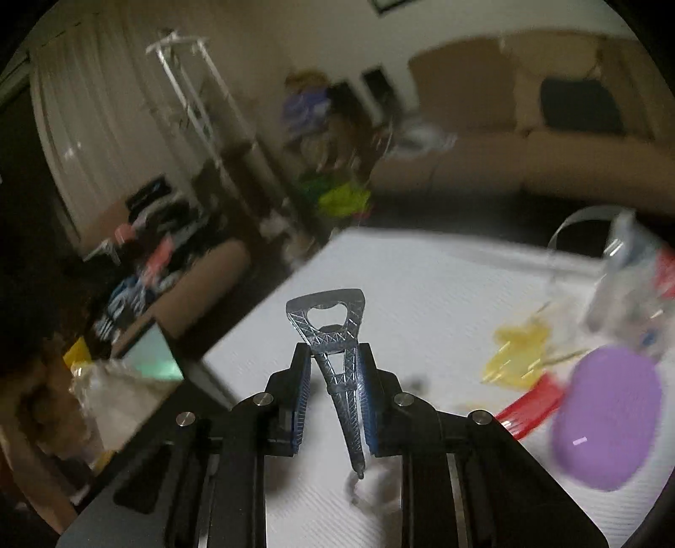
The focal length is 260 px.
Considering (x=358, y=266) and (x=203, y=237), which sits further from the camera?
(x=203, y=237)

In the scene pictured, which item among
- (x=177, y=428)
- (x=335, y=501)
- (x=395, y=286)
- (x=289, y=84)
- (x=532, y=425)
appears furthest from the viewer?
(x=289, y=84)

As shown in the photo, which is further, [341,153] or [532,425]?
[341,153]

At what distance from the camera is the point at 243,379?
340 mm

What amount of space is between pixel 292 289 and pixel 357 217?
3.035 ft

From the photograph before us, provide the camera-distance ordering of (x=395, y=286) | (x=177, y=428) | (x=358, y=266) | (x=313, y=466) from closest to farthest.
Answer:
1. (x=177, y=428)
2. (x=313, y=466)
3. (x=395, y=286)
4. (x=358, y=266)

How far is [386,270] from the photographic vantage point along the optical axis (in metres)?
0.389

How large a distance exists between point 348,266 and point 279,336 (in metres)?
0.168

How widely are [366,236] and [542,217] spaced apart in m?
0.579

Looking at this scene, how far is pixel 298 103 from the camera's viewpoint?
1456mm

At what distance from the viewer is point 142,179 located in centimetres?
112.8

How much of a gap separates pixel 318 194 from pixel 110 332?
1343 millimetres

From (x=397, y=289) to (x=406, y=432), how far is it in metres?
0.291

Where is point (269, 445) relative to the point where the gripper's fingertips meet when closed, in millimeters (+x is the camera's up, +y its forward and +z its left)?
(-15, -62, 20)

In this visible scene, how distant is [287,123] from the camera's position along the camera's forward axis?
5.370 ft

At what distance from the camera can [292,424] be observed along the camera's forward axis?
2.90 inches

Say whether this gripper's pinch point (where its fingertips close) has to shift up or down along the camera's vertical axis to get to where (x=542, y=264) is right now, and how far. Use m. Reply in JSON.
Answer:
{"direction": "up", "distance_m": 0.056}

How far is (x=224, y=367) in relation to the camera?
383mm

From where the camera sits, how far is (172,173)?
4.040 feet

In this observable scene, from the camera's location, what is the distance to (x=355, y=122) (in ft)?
5.067

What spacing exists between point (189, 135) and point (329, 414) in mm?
1580

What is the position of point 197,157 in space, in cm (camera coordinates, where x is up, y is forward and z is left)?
(73.5, 127.0, 79.7)

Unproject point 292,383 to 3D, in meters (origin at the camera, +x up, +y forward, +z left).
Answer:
(-0.039, 0.092, 0.014)

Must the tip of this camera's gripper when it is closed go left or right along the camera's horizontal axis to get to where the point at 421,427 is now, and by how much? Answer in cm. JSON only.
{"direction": "right", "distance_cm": 2.6}

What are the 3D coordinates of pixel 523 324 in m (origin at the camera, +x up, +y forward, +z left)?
(-0.044, 0.207, -0.193)

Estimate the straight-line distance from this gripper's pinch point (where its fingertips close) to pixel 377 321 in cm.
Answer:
19.9

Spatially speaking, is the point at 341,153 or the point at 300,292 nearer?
the point at 300,292
